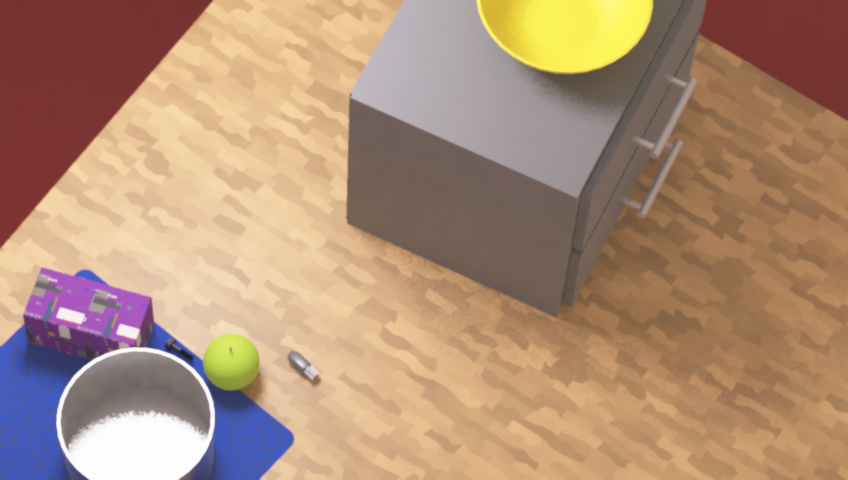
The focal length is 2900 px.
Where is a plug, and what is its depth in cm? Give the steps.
Position in the image: (302, 365)
Endpoints: (289, 353), (316, 377)
Apparent size = √((316 − 289)² + (377 − 353)²) = 36 px
Actual size ≈ 4.1 cm
Depth = focal length × actual size / apparent size = 2900 × 4.1 / 36 = 330.3 cm
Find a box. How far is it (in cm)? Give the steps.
Position in the image: (86, 316)
Endpoints: (28, 302), (149, 336)
Apparent size = √((149 − 28)² + (336 − 302)²) = 126 px
Actual size ≈ 14.1 cm
Depth = focal length × actual size / apparent size = 2900 × 14.1 / 126 = 324.5 cm
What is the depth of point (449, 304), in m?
3.338
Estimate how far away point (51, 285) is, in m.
3.250
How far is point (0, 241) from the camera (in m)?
4.368
